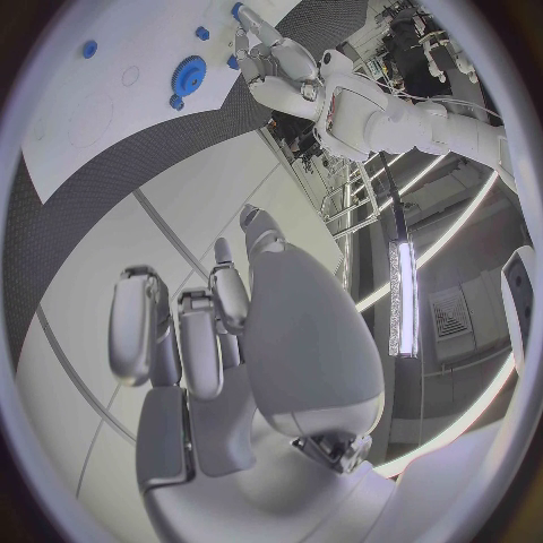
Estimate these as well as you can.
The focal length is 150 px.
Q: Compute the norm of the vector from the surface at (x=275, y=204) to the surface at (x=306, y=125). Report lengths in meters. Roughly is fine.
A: 0.9 m
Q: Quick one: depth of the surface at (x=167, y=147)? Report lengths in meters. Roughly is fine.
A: 0.3 m
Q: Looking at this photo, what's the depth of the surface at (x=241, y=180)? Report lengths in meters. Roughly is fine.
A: 1.1 m
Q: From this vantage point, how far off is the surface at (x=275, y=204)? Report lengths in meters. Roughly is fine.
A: 1.2 m
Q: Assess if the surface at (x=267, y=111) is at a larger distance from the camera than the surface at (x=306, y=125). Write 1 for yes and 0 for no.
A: 0
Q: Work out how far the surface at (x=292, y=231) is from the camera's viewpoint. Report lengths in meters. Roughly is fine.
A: 1.3 m
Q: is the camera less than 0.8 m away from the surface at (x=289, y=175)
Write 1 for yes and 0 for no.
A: 0
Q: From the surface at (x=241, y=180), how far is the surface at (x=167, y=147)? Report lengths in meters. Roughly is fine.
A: 0.9 m
